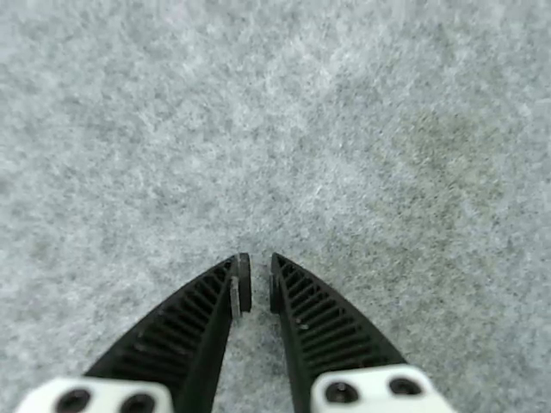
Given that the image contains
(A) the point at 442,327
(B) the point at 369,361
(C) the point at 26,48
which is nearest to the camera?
(B) the point at 369,361

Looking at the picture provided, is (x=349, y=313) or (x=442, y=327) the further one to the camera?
(x=442, y=327)

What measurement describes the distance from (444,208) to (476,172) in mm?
17

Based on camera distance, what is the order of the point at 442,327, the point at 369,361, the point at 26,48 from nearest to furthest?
the point at 369,361
the point at 26,48
the point at 442,327

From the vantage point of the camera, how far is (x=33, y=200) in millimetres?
118

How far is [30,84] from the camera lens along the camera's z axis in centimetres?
11.3

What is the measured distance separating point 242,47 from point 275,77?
1.4cm

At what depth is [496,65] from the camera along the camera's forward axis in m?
0.134

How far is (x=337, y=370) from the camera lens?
79 millimetres

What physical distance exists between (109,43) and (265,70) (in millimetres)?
46

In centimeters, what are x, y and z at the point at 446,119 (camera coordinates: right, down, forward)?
(6.1, -2.8, 13.4)

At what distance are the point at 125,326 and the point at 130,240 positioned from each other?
29 millimetres

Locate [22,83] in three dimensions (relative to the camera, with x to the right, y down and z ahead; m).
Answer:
(-0.070, -0.034, 0.113)

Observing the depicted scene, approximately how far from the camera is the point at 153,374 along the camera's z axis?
0.077 meters

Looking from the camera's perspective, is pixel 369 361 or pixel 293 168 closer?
pixel 369 361

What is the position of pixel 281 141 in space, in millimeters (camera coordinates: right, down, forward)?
(5, -19, 126)

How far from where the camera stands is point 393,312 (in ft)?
0.464

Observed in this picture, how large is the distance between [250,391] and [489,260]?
0.323ft

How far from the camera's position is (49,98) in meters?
0.114

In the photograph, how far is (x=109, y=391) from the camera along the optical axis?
6.9 cm

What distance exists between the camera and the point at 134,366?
81 millimetres

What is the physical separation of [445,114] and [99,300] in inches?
5.10

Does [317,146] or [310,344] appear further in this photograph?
[317,146]
